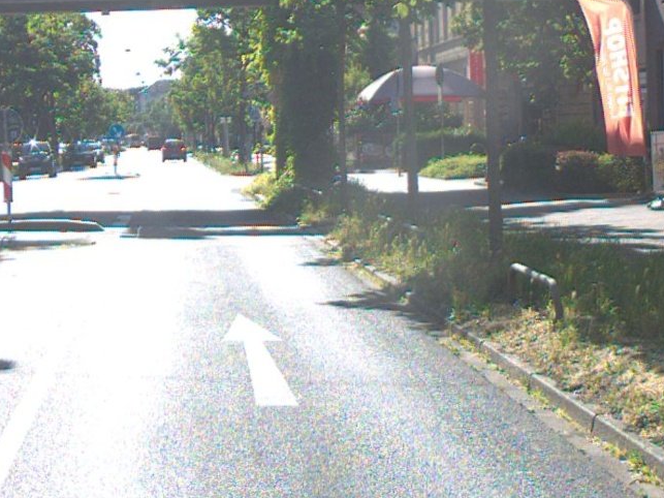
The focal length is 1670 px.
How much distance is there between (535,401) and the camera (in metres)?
10.1

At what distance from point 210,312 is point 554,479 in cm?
731

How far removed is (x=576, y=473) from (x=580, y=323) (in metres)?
3.59

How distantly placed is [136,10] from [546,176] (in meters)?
14.3

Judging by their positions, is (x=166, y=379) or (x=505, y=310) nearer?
(x=166, y=379)

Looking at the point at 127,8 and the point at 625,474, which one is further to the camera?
the point at 127,8

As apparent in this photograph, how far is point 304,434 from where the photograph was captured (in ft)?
28.9

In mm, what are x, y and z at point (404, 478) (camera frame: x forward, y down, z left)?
(7826, 1007, -328)

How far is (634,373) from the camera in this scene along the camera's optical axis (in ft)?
31.2

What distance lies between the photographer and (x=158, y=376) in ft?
35.3

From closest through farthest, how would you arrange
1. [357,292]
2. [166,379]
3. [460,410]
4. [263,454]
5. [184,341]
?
[263,454]
[460,410]
[166,379]
[184,341]
[357,292]

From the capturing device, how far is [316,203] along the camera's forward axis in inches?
1234

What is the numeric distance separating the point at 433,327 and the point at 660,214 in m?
11.1

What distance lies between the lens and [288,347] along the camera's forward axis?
493 inches

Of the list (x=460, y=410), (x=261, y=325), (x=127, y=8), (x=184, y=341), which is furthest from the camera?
(x=127, y=8)

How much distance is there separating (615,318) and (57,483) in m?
5.30

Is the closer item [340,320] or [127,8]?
[340,320]

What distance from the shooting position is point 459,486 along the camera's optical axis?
7.60 metres

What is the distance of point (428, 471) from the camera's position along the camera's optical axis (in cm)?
787

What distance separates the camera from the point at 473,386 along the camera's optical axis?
10368 mm

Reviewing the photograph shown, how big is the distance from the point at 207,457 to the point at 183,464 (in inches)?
5.8

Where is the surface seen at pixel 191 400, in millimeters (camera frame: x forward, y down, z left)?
(9944, 857, 835)

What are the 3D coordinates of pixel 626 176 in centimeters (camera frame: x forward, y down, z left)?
(2960, -123, -513)
